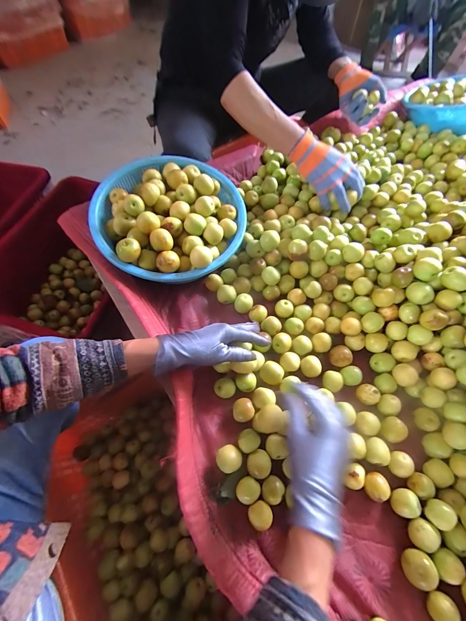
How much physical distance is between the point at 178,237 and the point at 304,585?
46.1 centimetres

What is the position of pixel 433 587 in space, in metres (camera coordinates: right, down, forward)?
(0.229, 0.317, 0.303)

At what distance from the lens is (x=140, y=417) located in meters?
0.638

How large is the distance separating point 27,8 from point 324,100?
5.664 feet

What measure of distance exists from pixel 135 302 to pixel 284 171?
1.504 ft

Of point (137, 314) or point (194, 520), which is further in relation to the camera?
point (137, 314)

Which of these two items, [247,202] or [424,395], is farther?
[247,202]

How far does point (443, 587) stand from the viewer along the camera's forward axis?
0.314 m

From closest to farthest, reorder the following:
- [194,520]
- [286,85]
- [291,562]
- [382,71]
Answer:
[291,562], [194,520], [286,85], [382,71]

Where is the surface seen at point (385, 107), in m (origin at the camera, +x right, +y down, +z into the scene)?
(0.458, -0.610, 0.794)

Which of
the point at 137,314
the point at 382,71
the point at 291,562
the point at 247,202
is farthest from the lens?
the point at 382,71

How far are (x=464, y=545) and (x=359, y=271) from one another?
39.5cm

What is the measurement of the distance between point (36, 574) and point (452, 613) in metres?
0.476

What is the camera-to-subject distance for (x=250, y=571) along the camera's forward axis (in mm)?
311

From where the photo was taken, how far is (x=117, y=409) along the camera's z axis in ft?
1.968

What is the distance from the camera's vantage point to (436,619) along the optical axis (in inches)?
11.80

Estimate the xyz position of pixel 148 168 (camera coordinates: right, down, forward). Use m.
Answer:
(-0.167, -0.280, 0.521)

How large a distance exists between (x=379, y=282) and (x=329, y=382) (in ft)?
0.709

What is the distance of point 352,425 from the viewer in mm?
397

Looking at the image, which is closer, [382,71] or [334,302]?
[334,302]

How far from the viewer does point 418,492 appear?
1.163ft

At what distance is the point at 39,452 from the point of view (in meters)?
0.371

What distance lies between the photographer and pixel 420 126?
745mm
